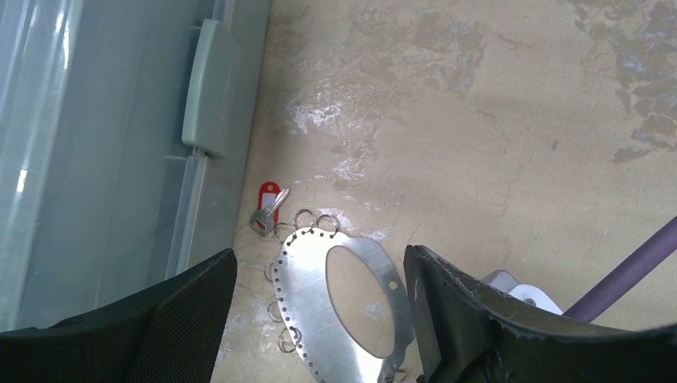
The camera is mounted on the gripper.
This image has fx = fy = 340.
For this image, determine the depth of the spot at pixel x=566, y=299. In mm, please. approximately 309 mm
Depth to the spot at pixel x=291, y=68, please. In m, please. approximately 0.366 m
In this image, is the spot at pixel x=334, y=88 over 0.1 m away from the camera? yes
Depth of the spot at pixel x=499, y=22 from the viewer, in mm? approximately 345 mm
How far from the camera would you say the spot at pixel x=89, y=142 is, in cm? approximately 17.1 cm
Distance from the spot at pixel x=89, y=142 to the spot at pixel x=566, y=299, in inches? approximately 14.9 in
